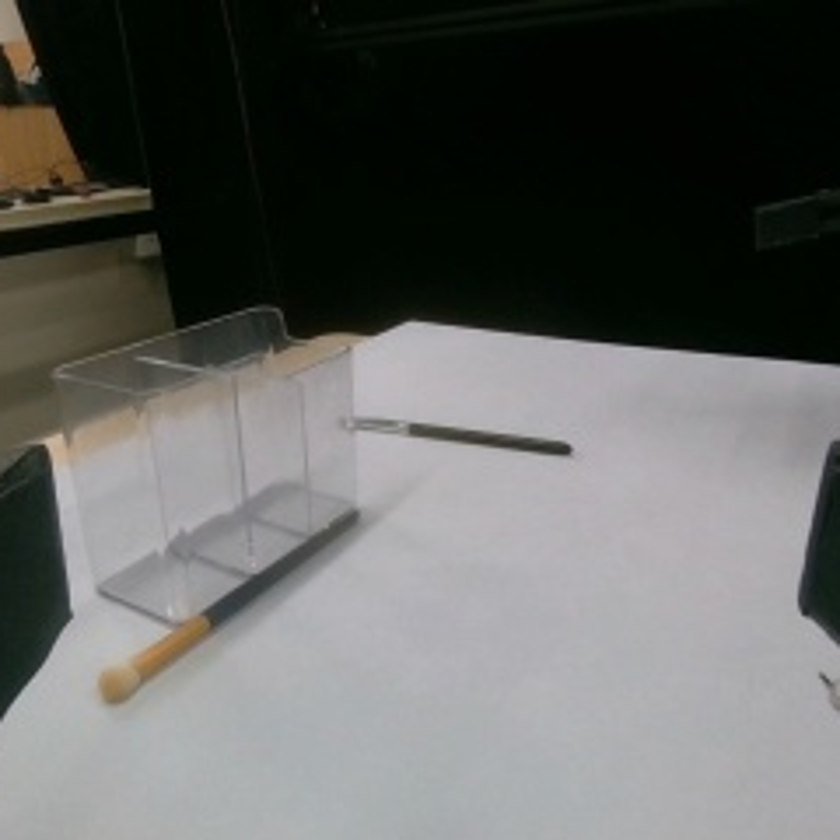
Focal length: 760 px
<question>Give your best guess for how wide the organizer is.</question>
<answer>About 13cm.</answer>
<question>Depth of the organizer from the viewer?</question>
<answer>About 29cm.</answer>
